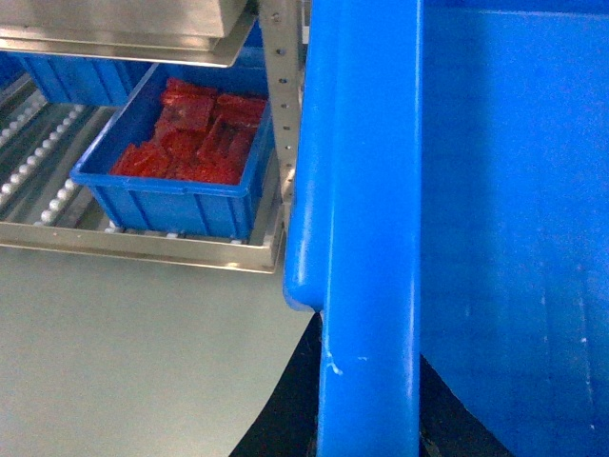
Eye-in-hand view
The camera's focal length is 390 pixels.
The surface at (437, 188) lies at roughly 23.9 centimeters from the camera.
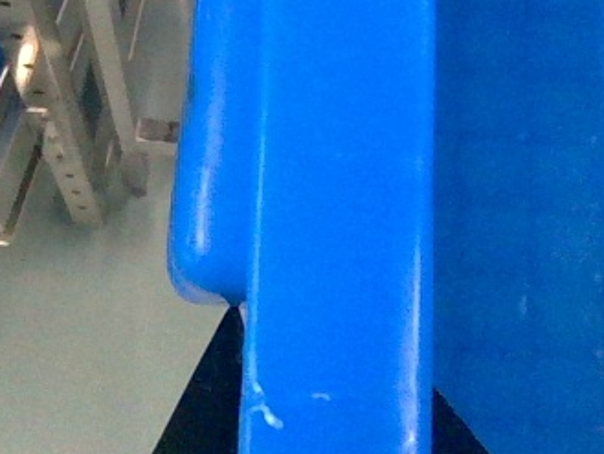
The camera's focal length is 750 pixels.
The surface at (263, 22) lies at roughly 6.8 centimeters from the camera.
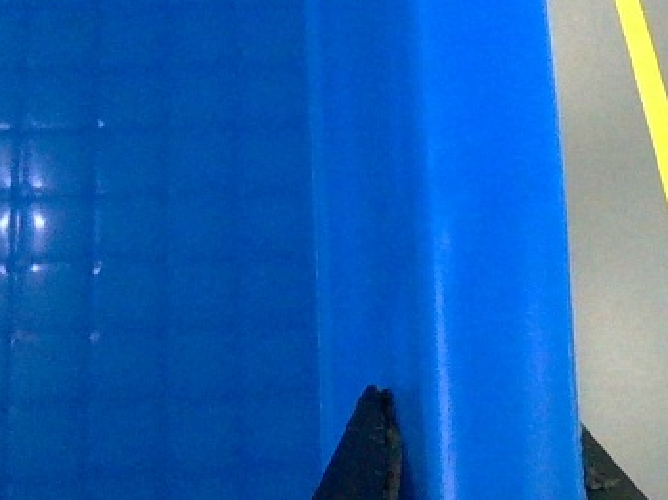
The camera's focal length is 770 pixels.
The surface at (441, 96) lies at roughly 7.7 centimeters from the camera.
